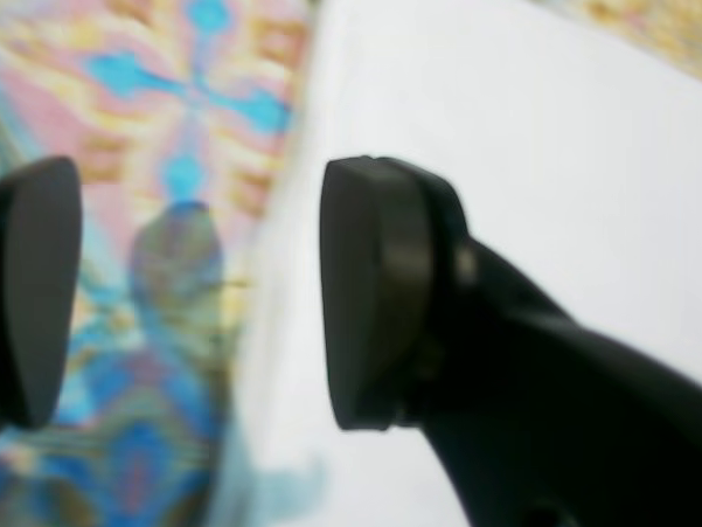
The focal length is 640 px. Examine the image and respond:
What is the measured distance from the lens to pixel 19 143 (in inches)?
5.79

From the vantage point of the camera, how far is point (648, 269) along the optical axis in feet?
0.811

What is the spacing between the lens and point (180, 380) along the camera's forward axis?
16.9 cm

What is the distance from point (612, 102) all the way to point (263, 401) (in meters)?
0.158

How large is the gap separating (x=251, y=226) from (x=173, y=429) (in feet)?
0.197

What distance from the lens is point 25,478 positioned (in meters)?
0.150

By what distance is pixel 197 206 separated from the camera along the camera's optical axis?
0.170 meters

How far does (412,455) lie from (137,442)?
0.282ft

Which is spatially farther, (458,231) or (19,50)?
(19,50)

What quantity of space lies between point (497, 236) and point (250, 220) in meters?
0.083

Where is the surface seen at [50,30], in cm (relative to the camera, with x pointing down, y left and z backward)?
(-6.0, 7.7, -15.0)

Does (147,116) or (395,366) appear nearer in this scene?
(395,366)

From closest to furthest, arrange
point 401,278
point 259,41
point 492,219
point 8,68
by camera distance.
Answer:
point 401,278, point 8,68, point 259,41, point 492,219

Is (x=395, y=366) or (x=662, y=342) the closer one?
(x=395, y=366)

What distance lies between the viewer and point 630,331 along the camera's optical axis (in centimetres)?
24.3

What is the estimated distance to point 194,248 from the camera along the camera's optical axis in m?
0.170

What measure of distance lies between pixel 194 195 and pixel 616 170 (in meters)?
0.150

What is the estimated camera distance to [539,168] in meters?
0.223

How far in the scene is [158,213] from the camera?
6.50 inches

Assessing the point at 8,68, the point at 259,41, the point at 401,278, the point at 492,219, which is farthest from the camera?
the point at 492,219

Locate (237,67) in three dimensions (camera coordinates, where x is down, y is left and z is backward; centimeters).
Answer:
(-5.5, 3.2, -17.4)

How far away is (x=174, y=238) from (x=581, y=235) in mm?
139

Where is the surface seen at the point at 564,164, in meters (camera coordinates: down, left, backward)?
(-0.033, -0.069, -0.229)
